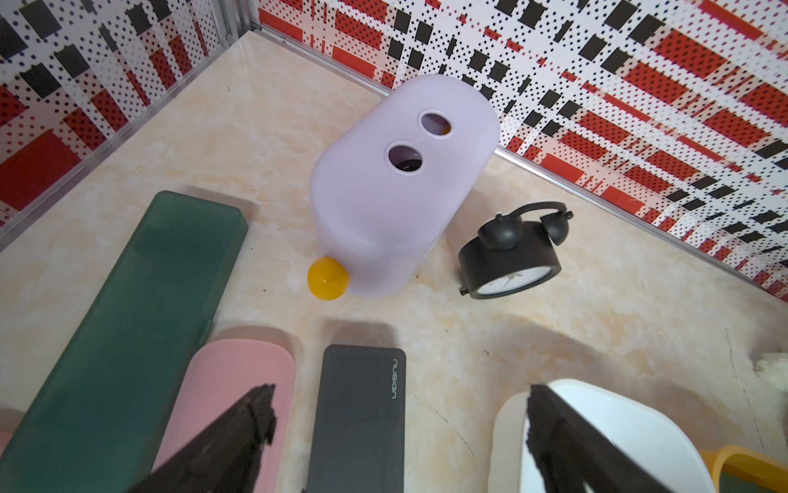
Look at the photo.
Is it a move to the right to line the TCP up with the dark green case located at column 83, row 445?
No.
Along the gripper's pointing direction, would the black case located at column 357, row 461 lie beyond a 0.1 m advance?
No.
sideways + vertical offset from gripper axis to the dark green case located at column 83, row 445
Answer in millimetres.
Left 191 mm, then down 90 mm.
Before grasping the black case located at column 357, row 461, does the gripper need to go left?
Yes.
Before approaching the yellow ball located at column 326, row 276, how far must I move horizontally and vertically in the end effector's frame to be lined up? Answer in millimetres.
Left 52 mm, then down 22 mm.
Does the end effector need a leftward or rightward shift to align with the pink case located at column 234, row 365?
Left.
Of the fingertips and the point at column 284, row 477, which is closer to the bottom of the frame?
The point at column 284, row 477.
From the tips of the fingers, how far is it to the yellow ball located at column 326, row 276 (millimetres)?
Approximately 121 mm.
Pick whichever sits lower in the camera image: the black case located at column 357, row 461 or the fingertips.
The black case located at column 357, row 461.
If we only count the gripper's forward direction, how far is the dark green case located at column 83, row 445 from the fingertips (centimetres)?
Approximately 3.6 cm.
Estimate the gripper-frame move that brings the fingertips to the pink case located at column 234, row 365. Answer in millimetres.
Left 127 mm, then down 87 mm, then forward 88 mm.
